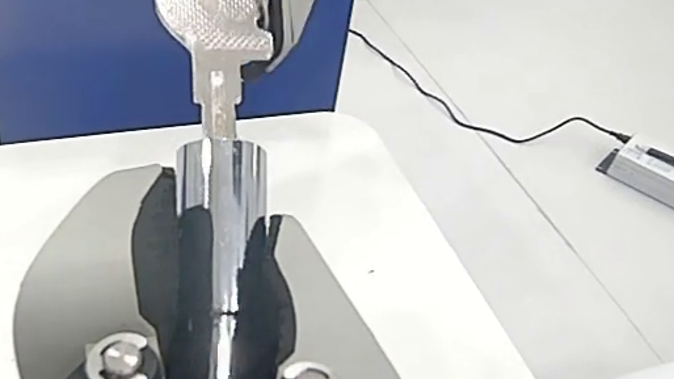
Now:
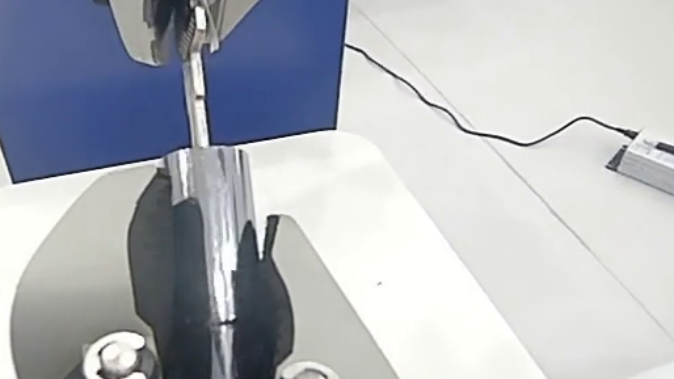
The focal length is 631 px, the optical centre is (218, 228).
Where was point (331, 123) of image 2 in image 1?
[329, 105]
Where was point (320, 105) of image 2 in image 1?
[320, 87]
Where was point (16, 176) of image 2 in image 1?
[3, 137]
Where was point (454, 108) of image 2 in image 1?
[449, 99]
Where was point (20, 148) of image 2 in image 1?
[9, 109]
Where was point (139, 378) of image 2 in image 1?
moved
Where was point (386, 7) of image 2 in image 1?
out of view
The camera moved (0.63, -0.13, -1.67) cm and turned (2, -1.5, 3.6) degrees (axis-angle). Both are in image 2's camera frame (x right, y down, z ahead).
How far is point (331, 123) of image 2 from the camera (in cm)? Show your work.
Match in image 1: (329, 105)
Lens distortion: small
Corrected for the turn = (329, 105) rotated by (-2, 1.5, -3.6) degrees = (338, 120)
Parallax in x = 338 - 331 = 7 px, too small to triangulate
Depth ~ 77.7 cm
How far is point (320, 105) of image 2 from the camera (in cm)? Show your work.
Match in image 1: (320, 87)
Lens distortion: small
Corrected for the turn = (320, 87) rotated by (-2, 1.5, -3.6) degrees = (328, 103)
Parallax in x = 328 - 320 = 8 px, too small to triangulate
Depth ~ 75.2 cm
